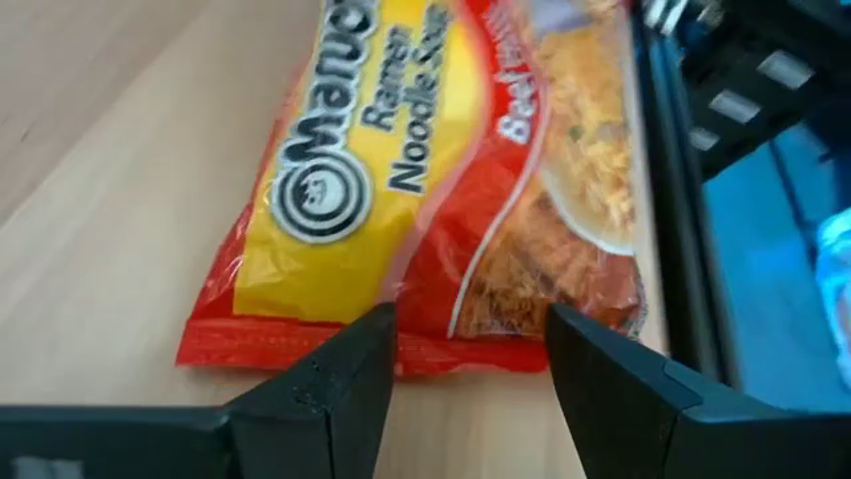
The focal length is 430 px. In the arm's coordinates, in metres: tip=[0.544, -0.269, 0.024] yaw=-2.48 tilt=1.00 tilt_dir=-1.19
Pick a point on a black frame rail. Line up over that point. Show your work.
Black frame rail: pixel (678, 200)
Where the gripper would land: (469, 319)
Error right in the picture ≈ 0.108 m
Error up in the picture ≈ 0.075 m
Picture right, in the arm's axes = (cos(yaw), sin(yaw)) = (cos(-2.48), sin(-2.48)) = (-0.789, -0.614)
Picture up, in the arm's axes = (-sin(yaw), cos(yaw)) = (0.614, -0.789)
Move = error right * picture right + error up * picture up = 0.108 * (-0.789, -0.614) + 0.075 * (0.614, -0.789) = (-0.039, -0.125) m
New position = tip + move = (0.544, -0.269) + (-0.039, -0.125) = (0.505, -0.394) m
Distance to move = sqrt((-0.039)^2 + (-0.125)^2) = 0.131 m
Already lined up (within 0.02 m)? 0.131 >= 0.02, so no
